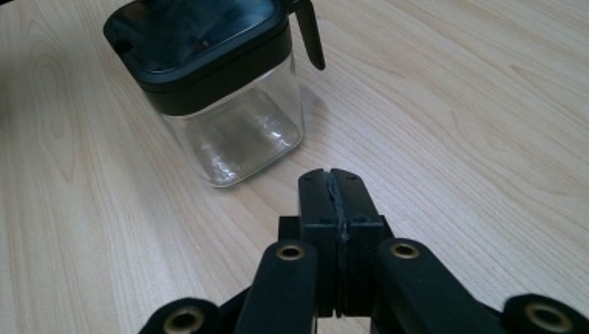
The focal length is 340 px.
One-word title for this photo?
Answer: Container
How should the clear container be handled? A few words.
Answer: Gently, keeping it upright
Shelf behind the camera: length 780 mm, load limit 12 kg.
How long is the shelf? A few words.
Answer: 780 mm
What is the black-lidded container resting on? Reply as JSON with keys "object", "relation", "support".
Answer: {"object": "black-lidded container", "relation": "on", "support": "wood-grain surface"}
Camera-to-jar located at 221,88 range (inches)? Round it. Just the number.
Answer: 6
